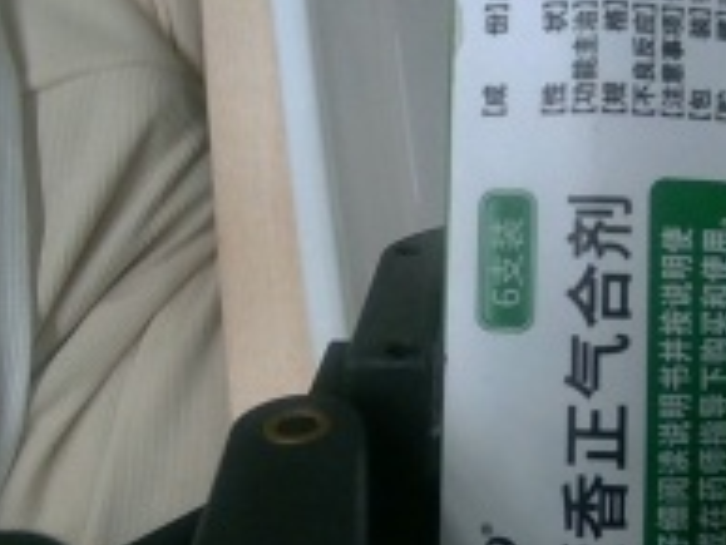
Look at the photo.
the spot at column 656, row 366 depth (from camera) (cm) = 7.0
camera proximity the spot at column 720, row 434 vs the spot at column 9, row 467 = spot at column 720, row 434
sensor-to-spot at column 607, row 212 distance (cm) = 7.1
